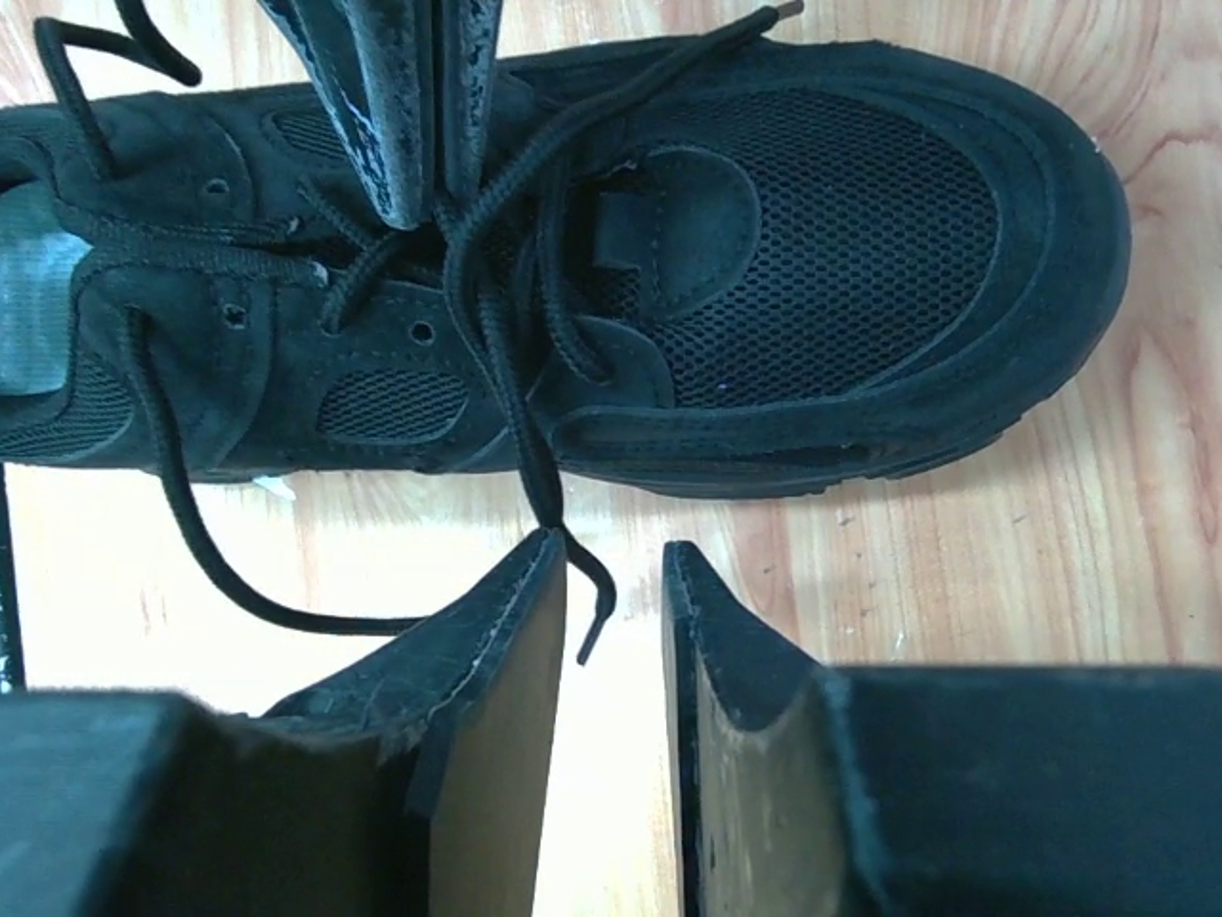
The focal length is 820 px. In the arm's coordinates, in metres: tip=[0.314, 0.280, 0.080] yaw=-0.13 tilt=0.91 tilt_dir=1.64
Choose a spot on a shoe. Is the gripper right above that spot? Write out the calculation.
Shoe: pixel (766, 277)
Going straight down, the gripper lands at: (687, 524)
Gap right in the image ≈ 0.029 m
Gap up in the image ≈ 0.047 m
Image right, in the arm's axes = (cos(yaw), sin(yaw)) = (cos(-0.13), sin(-0.13)) = (0.992, -0.130)
Image up, in the arm's axes = (-sin(yaw), cos(yaw)) = (0.130, 0.992)
Move = gap right × image right + gap up × image up = 0.029 × (0.992, -0.130) + 0.047 × (0.130, 0.992) = (0.035, 0.043) m
New position = tip + move = (0.314, 0.280) + (0.035, 0.043) = (0.349, 0.323) m
Length of the move = √(0.035² + 0.043²) = 0.055 m
Lined up (within 0.02 m)? 0.055 ≥ 0.02, so no
